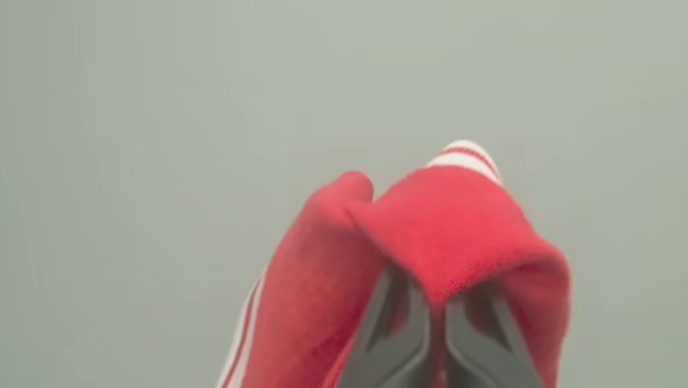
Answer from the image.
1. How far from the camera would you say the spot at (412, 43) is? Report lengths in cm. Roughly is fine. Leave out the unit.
55
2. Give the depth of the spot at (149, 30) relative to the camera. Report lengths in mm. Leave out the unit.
597
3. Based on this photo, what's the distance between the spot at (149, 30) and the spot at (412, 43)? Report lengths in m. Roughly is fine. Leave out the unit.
0.24
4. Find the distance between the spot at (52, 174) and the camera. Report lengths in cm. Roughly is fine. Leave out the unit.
64
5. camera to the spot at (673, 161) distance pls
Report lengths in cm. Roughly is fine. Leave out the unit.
52
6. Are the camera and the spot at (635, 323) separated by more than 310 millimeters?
Yes
